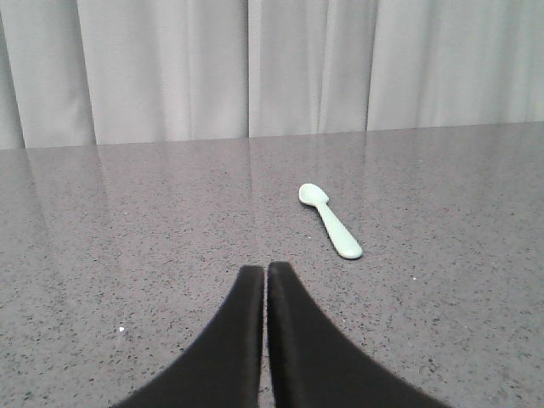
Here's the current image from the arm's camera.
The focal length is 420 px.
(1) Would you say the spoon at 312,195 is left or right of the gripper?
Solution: Right for the spoon at 312,195.
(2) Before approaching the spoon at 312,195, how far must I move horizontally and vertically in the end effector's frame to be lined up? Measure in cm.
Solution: Shift 6.3 cm right and 11.1 cm down.
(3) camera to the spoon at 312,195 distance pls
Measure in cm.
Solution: Close to 47.8 cm.
